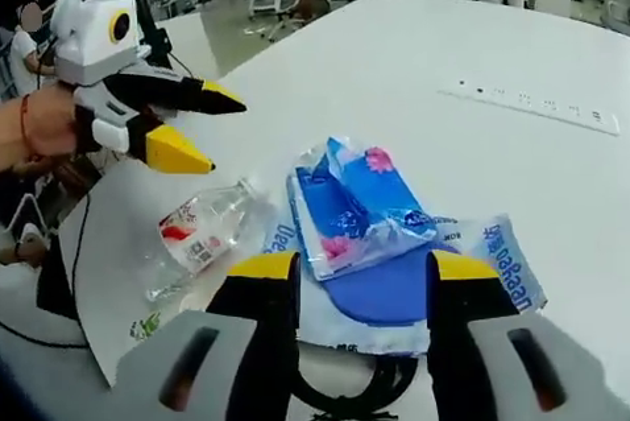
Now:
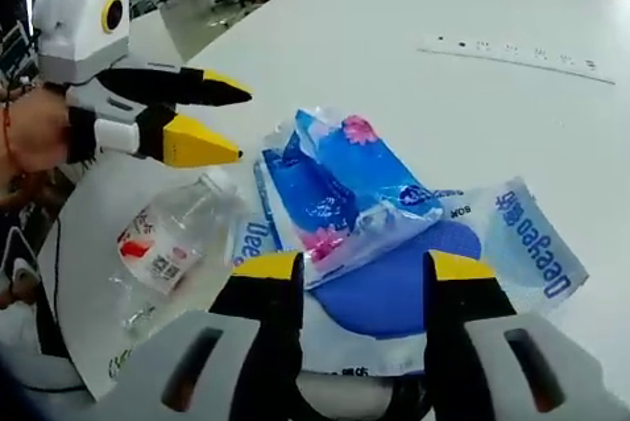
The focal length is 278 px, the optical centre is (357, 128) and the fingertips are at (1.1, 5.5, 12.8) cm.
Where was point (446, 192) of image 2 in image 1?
[443, 219]
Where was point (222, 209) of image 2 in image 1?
[255, 210]
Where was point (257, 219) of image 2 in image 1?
[286, 223]
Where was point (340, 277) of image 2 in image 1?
[350, 274]
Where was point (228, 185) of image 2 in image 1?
[263, 191]
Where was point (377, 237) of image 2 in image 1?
[381, 246]
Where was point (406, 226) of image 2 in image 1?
[405, 241]
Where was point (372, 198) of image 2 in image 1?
[380, 215]
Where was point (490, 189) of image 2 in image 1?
[480, 221]
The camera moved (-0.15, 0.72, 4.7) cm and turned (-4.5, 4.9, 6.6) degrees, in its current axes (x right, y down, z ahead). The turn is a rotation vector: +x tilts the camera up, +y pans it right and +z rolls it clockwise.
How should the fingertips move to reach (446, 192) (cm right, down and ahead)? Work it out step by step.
Same point in image 1: (443, 219)
Lens distortion: too large to triangulate
Depth by eye ≈ 19.7 cm
Right of the camera ≈ 6.6 cm
Down from the camera ≈ 4.7 cm
From the fingertips = (right, down, depth) − fingertips = (6.6, 4.7, 19.7) − (1.1, 5.5, 12.8) = (5.5, -0.8, 6.9) cm
Between the fingers? no
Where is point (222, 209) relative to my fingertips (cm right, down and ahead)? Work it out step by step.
Same point in image 1: (255, 210)
Lens distortion: too large to triangulate
Depth by eye ≈ 20.7 cm
Right of the camera ≈ -11.4 cm
Down from the camera ≈ 6.8 cm
From the fingertips = (right, down, depth) − fingertips = (-11.4, 6.8, 20.7) − (1.1, 5.5, 12.8) = (-12.5, 1.3, 7.9) cm
Between the fingers? no
